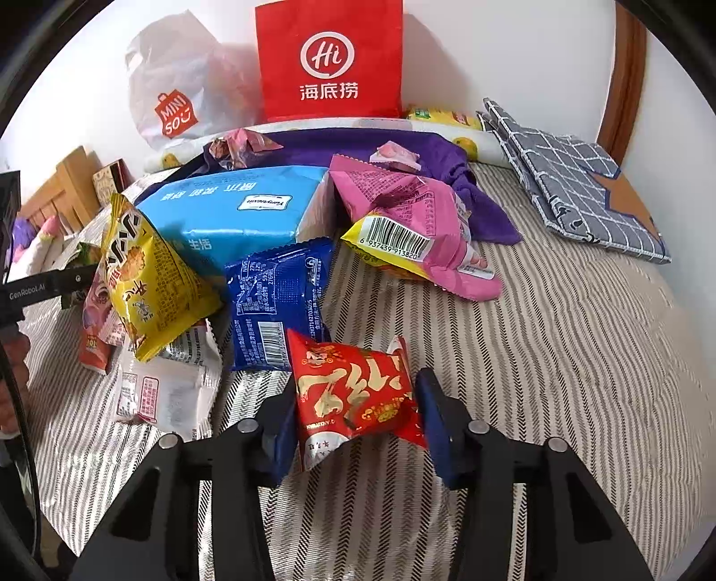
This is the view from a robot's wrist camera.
> what is distance of the spot at pixel (212, 241) to the camera
Roughly is fine.
12 centimeters.
> Which one is deeper in the image, the spot at pixel (232, 195) or the spot at pixel (235, 435)?
The spot at pixel (232, 195).
> What is the distance between the camera and the spot at pixel (551, 418)? Roughly is fine.
11 centimeters.
> Can you tell me which is farther away, the spot at pixel (476, 408) or the spot at pixel (288, 459)?
The spot at pixel (476, 408).
